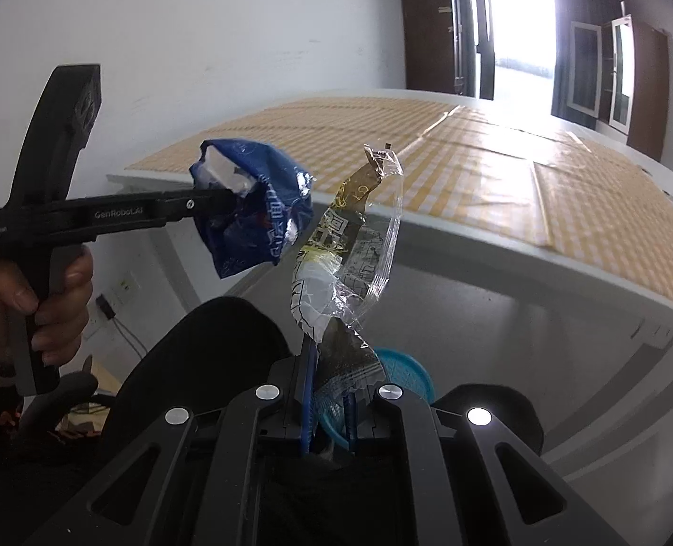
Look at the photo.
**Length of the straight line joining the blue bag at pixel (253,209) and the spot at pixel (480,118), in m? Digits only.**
0.682

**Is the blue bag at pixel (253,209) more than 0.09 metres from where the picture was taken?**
Yes

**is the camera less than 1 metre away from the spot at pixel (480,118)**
Yes

